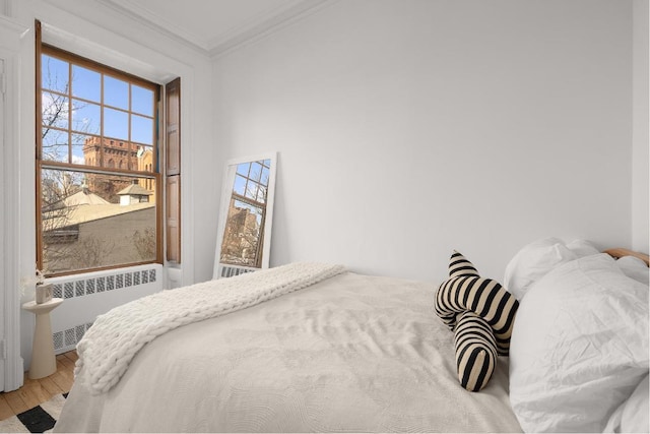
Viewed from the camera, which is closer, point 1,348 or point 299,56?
point 1,348

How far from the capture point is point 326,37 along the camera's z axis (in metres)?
2.74

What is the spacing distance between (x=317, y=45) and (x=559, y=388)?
293 cm

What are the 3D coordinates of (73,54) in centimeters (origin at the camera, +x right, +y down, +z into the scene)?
(-222, -143, 274)

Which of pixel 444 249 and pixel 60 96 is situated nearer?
pixel 444 249

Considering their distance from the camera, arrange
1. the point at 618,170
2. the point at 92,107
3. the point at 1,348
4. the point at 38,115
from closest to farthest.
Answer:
the point at 618,170, the point at 1,348, the point at 38,115, the point at 92,107

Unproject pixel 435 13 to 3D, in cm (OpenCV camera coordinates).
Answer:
(79, -145, 222)

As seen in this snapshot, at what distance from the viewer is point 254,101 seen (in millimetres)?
3207

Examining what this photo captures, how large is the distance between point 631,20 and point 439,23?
1.04 m

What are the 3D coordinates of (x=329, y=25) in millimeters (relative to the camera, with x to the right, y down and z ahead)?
(40, -1674, 2725)

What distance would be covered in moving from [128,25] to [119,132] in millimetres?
975

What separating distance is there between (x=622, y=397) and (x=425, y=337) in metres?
0.63

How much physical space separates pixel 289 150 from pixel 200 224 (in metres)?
1.36

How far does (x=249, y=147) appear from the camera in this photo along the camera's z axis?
326 centimetres

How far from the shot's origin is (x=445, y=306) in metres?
1.16

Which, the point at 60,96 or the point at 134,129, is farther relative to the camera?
the point at 134,129

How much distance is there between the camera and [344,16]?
8.66 ft

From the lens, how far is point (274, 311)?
1446mm

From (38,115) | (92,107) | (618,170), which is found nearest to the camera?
(618,170)

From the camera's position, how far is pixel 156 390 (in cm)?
98

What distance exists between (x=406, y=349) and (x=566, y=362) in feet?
1.68

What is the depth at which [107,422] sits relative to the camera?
3.54 ft

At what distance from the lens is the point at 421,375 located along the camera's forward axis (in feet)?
2.86
